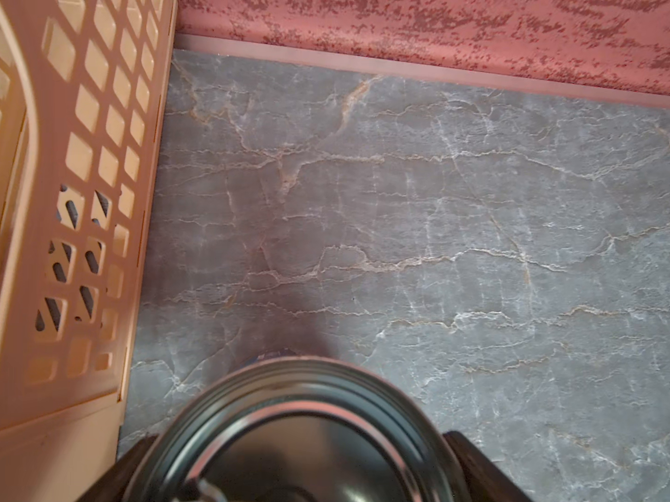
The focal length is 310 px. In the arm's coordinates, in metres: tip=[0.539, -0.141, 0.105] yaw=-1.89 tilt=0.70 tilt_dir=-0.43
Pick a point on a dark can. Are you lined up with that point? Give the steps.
Dark can: at (296, 478)
Where the gripper would land if lowered straight down: (299, 449)
Offset right in the image ≈ -0.003 m
Offset up in the image ≈ -0.001 m
Image right, in the arm's axes = (cos(yaw), sin(yaw)) = (cos(-1.89), sin(-1.89)) = (-0.314, -0.949)
Image up, in the arm's axes = (-sin(yaw), cos(yaw)) = (0.949, -0.314)
Move = offset right * image right + offset up * image up = -0.003 * (-0.314, -0.949) + (-0.001) * (0.949, -0.314) = (0.000, 0.003) m
Goal = tip + move = (0.539, -0.141) + (0.000, 0.003) = (0.539, -0.138) m
Distance to move = sqrt(0.000^2 + 0.003^2) = 0.003 m
Lined up (within 0.02 m)? 0.003 < 0.02, so yes
